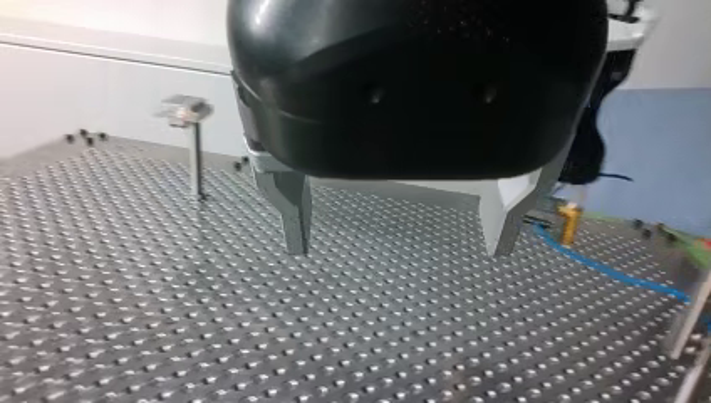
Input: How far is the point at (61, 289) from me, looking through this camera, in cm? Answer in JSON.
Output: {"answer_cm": 39.4}
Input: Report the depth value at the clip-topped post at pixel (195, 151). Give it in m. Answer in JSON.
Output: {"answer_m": 0.552}
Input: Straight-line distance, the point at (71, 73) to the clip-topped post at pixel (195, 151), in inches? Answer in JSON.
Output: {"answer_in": 34.2}
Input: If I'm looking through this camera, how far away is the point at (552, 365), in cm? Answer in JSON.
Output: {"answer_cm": 37.6}
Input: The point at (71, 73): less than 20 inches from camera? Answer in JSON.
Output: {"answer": false}
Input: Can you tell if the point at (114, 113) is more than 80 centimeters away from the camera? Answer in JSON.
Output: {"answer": true}
